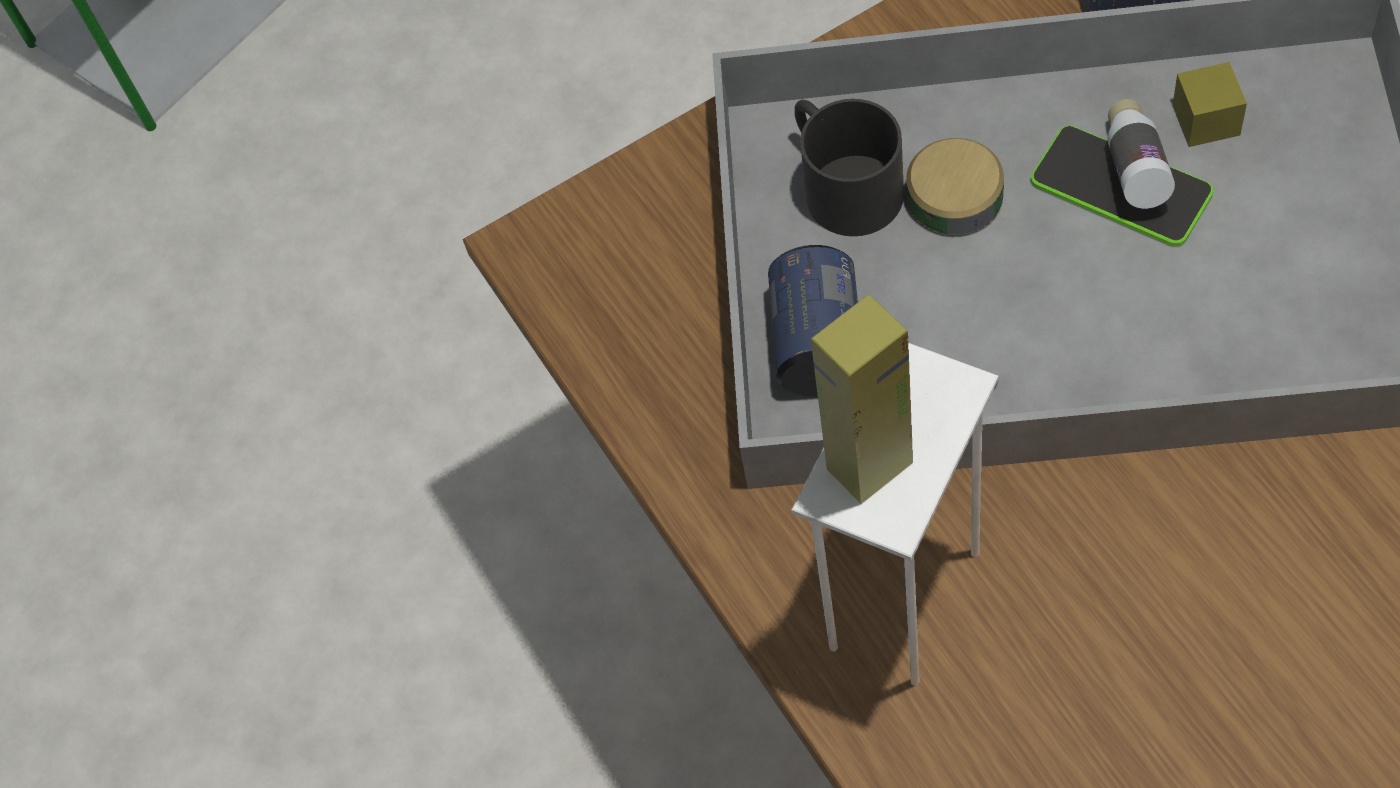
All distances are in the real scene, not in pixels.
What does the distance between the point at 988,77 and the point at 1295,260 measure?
1.071ft

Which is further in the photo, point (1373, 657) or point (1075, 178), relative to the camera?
point (1075, 178)

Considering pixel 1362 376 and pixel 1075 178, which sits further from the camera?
pixel 1075 178

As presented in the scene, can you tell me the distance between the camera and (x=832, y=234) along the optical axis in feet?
5.996

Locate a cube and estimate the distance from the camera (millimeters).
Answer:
(1209, 104), 1794 millimeters

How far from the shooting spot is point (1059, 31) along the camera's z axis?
72.29 inches

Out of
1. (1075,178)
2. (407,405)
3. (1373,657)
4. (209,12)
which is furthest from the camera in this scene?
(209,12)

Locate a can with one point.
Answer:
(955, 186)

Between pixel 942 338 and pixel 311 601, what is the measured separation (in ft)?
3.233

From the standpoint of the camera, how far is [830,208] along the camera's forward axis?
179.5 centimetres

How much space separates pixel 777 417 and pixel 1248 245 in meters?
0.434

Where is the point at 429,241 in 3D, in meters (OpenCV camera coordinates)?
(-0.349, -0.197, 2.660)

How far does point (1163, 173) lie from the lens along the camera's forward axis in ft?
5.719

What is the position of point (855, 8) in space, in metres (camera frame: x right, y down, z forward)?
(0.209, -0.517, 2.767)

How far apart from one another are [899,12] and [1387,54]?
441 mm

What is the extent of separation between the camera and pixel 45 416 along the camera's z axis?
8.512 feet

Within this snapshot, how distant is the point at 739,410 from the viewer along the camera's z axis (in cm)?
167.0

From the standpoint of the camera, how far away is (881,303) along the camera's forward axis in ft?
5.866

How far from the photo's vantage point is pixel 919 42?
6.034 ft
